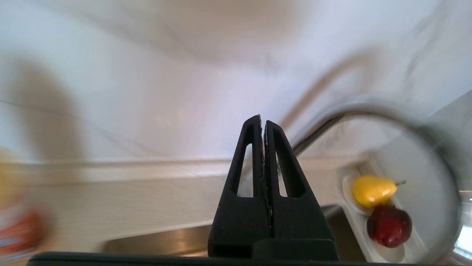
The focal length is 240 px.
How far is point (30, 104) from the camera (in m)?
0.238
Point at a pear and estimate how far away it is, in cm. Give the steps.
Location: (373, 191)
Opposite edges: (374, 207), (380, 177)
Span in pixels = √((380 − 374)² + (207 − 177)²) = 31 px
Real span ≈ 6.9 cm
Distance from the camera = focal length × real span / span in pixels = 240 × 6.9 / 31 = 53.4 cm
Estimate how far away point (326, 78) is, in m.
0.330
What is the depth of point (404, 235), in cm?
49.7
